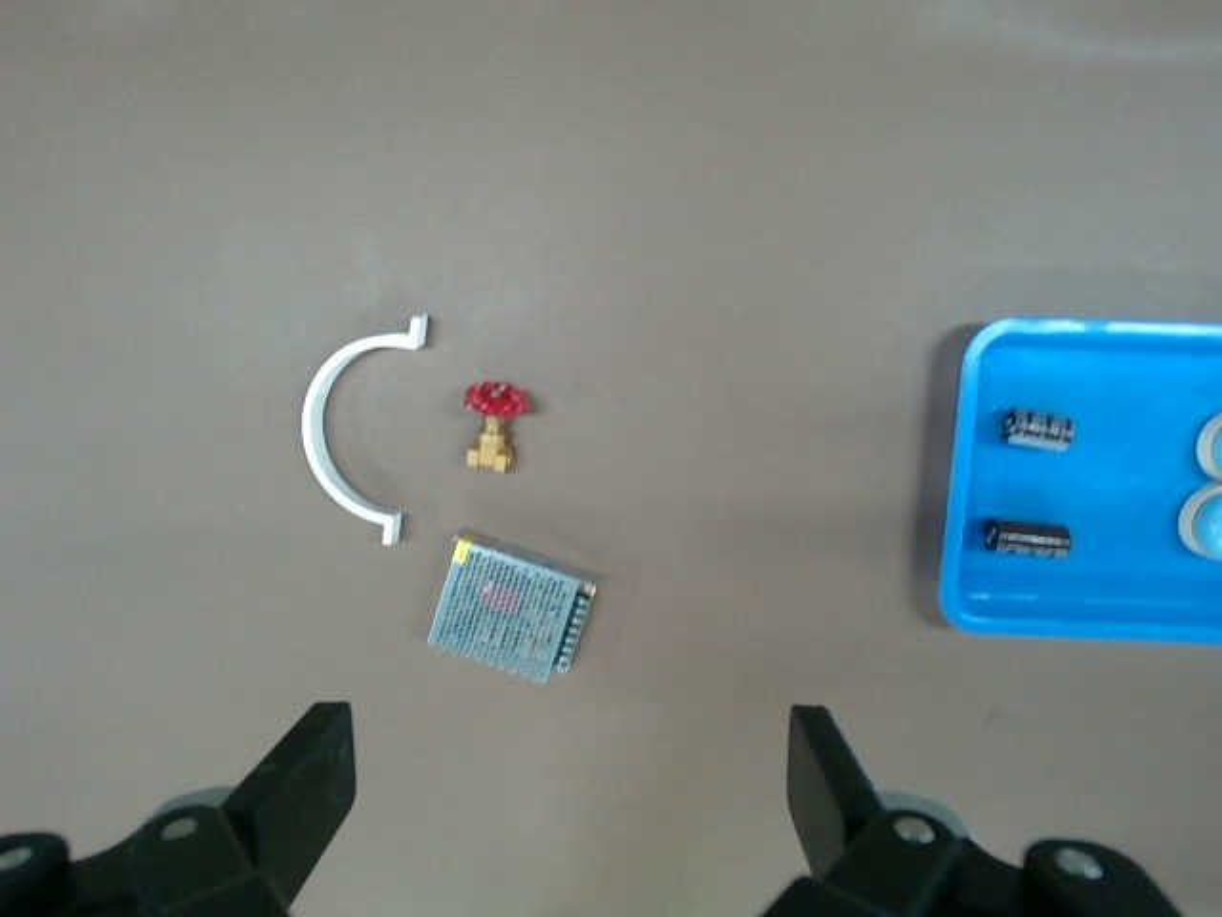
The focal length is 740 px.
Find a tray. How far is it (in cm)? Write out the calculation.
Location: (1135, 383)
Opposite edges: (1079, 636), (1090, 321)
Apparent size = √((1090 − 1079)² + (636 − 321)²) = 315 px
Physical size ≈ 26.3 cm
Depth = focal length × physical size / apparent size = 740 × 26.3 / 315 = 61.8 cm
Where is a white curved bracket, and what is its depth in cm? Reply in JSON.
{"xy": [325, 469], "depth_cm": 64.8}
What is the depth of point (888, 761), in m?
0.68
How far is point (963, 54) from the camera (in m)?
0.59
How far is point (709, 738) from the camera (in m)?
0.69
